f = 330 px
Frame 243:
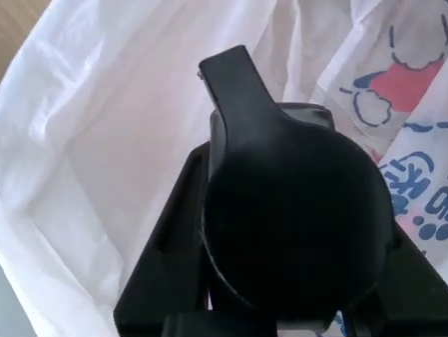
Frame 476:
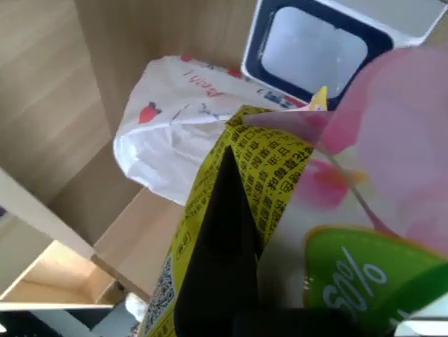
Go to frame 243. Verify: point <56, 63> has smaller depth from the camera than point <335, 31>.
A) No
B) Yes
B) Yes
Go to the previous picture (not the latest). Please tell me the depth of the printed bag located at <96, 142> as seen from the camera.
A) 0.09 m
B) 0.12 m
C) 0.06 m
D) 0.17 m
D) 0.17 m
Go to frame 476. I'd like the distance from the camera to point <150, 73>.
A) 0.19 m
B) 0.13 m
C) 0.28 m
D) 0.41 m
D) 0.41 m
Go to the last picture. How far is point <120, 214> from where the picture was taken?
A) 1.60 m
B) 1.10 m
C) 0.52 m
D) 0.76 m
D) 0.76 m
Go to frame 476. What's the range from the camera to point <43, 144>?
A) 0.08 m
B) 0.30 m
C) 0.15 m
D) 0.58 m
D) 0.58 m
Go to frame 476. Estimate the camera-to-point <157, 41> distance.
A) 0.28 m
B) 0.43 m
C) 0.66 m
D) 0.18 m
B) 0.43 m
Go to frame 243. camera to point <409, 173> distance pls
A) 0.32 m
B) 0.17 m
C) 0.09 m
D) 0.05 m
B) 0.17 m
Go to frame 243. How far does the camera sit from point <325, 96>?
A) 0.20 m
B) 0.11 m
A) 0.20 m
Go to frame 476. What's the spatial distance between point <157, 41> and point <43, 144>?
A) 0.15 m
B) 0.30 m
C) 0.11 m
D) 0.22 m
B) 0.30 m
